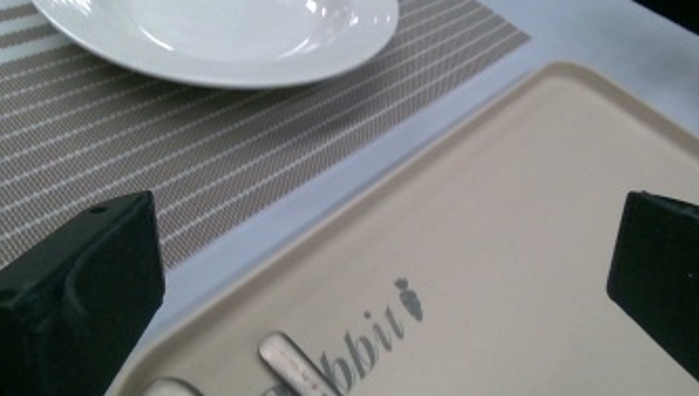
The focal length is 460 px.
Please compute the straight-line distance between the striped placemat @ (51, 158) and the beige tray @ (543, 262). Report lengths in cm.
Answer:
That's roughly 23.9 centimetres.
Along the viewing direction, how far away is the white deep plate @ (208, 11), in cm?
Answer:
It's roughly 28.8 centimetres from the lens.
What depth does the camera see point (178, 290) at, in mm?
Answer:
The depth is 179 millimetres.
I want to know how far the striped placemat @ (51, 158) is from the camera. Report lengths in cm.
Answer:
Roughly 20.1 centimetres.
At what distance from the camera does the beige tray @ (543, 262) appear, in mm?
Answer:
Looks like 229 millimetres.
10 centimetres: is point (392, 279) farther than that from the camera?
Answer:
Yes
